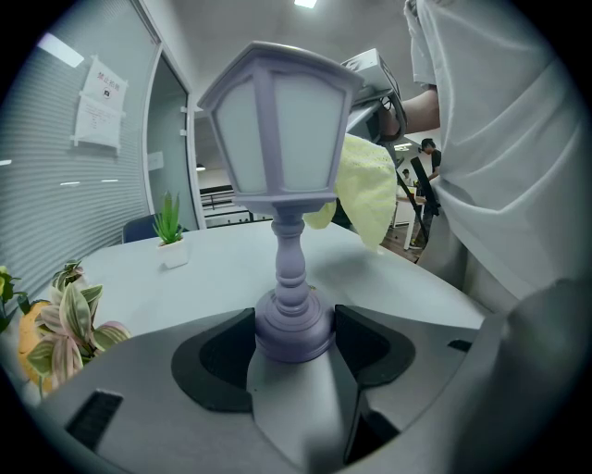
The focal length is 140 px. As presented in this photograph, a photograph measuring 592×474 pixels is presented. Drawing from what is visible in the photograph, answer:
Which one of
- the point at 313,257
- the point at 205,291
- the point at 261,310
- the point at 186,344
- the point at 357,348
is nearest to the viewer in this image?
the point at 186,344

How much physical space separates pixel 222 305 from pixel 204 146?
11.420ft

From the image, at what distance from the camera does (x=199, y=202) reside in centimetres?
169.8

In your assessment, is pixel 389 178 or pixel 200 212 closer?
pixel 389 178

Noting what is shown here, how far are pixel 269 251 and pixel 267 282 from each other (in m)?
0.10

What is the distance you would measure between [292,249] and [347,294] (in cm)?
12.3

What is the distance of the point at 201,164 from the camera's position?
2.47 meters

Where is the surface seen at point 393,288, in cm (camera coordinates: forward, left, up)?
(15.8, -13.2, -6.9)

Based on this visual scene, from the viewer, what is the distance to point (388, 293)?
15.0 cm

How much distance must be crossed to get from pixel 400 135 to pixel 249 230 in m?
0.40

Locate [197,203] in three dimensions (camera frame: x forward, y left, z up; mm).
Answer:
(1675, 1355, 469)

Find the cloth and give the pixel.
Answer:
[366,185]

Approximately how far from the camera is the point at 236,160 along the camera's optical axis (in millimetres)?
53

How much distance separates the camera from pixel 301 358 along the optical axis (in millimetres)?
84

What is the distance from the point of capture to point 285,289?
0.257ft

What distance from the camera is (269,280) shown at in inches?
7.34

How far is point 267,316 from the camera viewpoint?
0.09 metres

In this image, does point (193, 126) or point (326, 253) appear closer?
point (326, 253)
